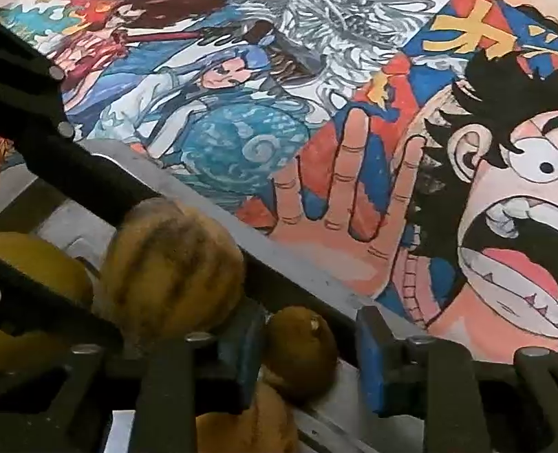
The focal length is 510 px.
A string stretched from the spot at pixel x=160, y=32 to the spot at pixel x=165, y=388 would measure 26.6 centimeters.
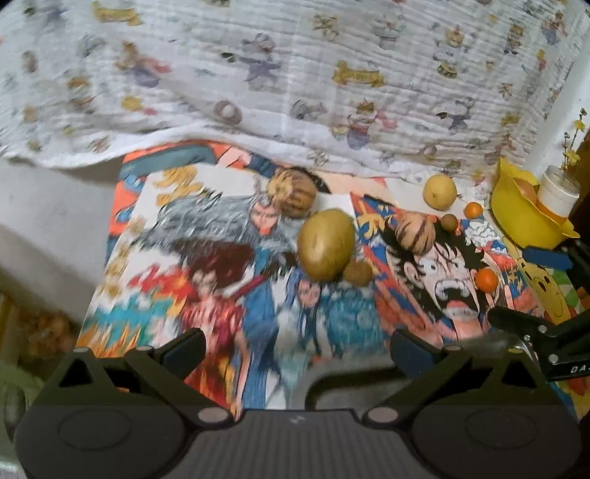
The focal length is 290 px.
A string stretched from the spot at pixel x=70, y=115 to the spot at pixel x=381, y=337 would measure 47.1 centimeters.
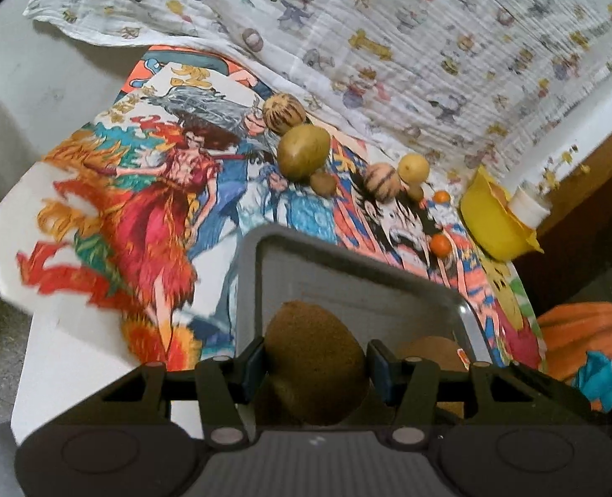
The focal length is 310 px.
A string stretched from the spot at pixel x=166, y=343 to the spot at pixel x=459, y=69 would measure 54.5 centimeters.
